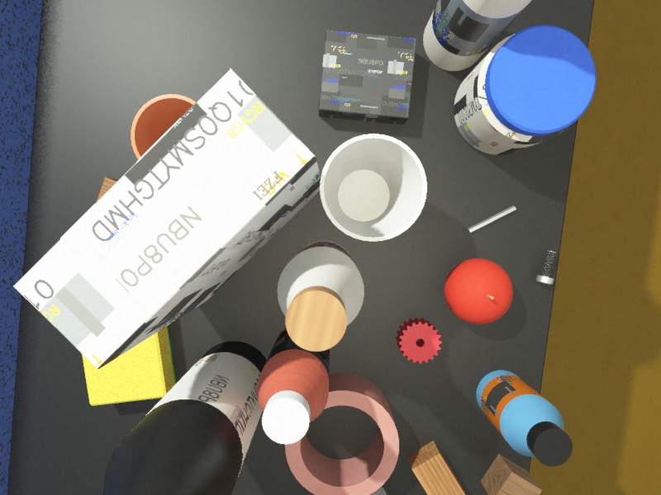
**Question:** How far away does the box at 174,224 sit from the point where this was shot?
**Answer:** 0.238 m

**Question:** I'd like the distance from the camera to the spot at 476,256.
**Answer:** 0.453 m

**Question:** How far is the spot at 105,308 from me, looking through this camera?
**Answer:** 0.240 m

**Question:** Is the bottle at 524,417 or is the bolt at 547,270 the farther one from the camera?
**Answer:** the bolt

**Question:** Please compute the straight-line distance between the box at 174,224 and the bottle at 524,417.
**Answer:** 0.313 m

